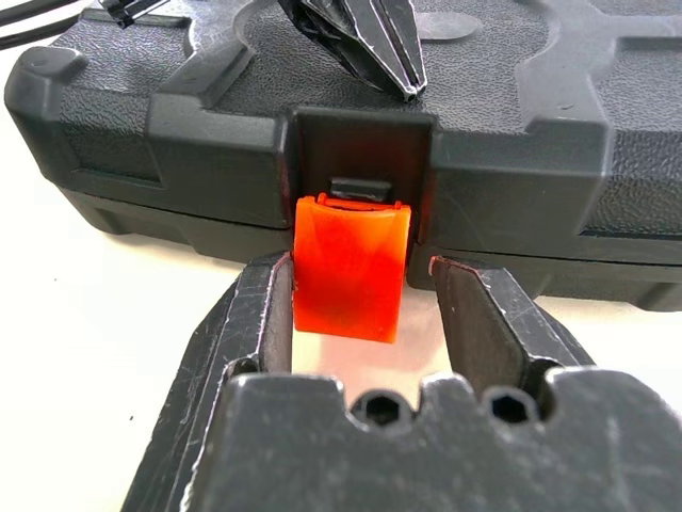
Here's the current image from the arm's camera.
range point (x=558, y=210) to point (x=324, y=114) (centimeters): 6
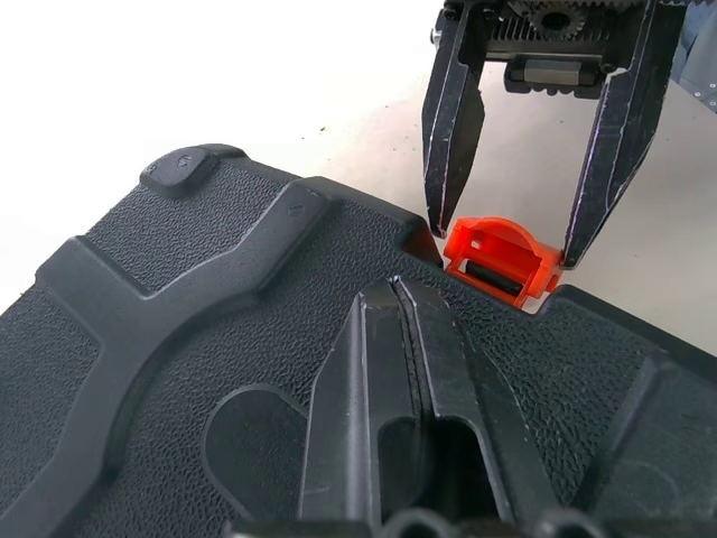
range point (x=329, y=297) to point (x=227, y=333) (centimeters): 3
